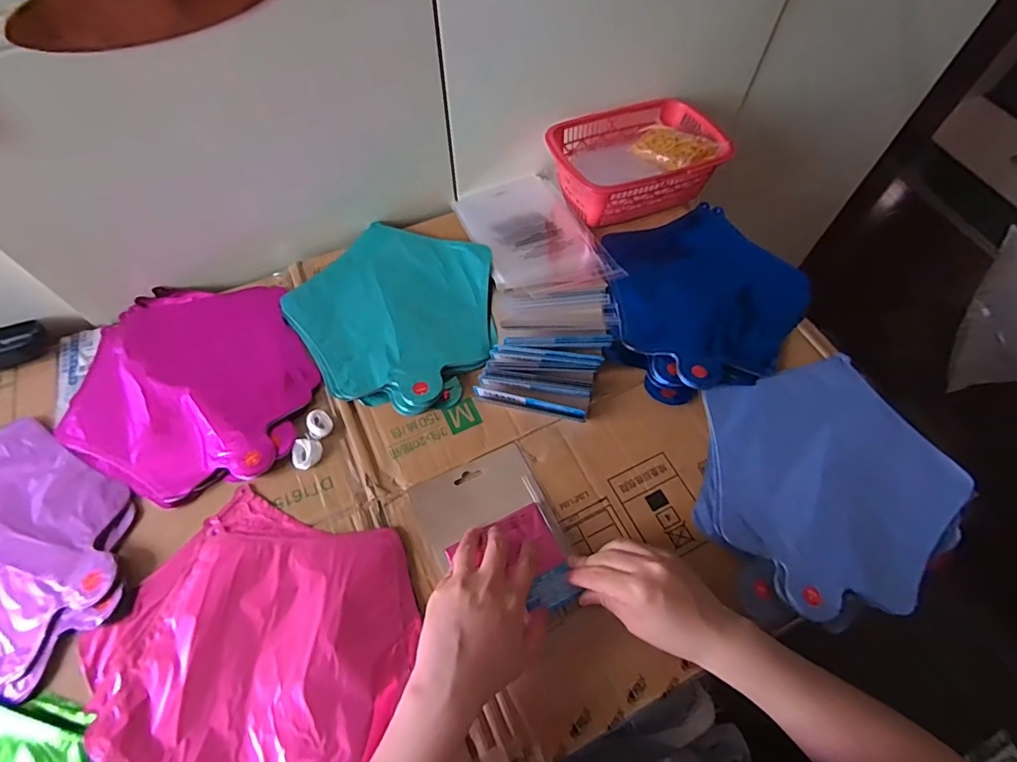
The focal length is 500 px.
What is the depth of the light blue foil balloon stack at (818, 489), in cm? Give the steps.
Opposite edges: (703, 392), (923, 581)
Actual span ≈ 28.0 cm
Apparent span = √((923 - 703)² + (581 - 392)²) = 290 px
Depth = focal length × actual span / apparent span = 500 × 28.0 / 290 = 48.3 cm
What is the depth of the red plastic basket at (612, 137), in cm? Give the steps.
Opposite edges: (557, 182), (726, 136)
Actual span ≈ 22.8 cm
Apparent span = √((726 - 557)² + (182 - 136)²) = 175 px
Depth = focal length × actual span / apparent span = 500 × 22.8 / 175 = 65.1 cm
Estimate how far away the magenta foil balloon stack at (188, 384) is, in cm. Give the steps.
Opposite edges: (72, 398), (314, 396)
Actual span ≈ 25.1 cm
Apparent span = √((314 - 72)² + (398 - 396)²) = 242 px
Depth = focal length × actual span / apparent span = 500 × 25.1 / 242 = 51.9 cm
